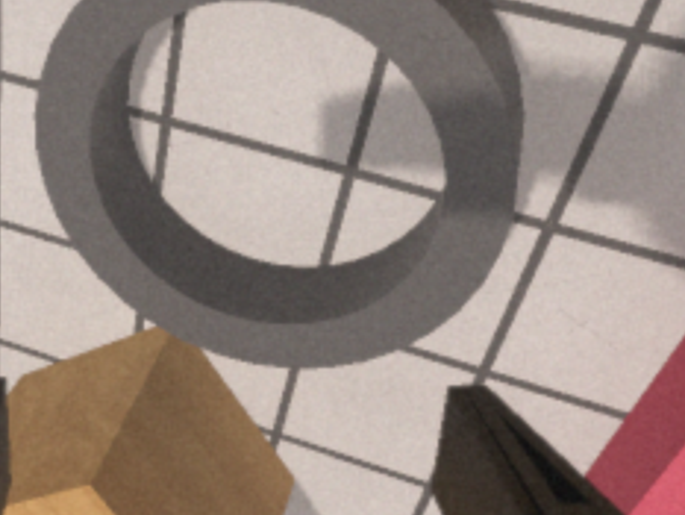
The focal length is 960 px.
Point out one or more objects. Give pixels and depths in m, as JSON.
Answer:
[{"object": "block", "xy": [133, 513], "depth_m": 0.218}]

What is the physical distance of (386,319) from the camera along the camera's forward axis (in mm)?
217

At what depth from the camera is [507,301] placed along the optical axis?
23.8 cm

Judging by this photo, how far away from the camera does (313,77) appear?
0.704ft

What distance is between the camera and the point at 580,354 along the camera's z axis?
0.795 ft

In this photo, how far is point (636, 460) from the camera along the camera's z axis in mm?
233
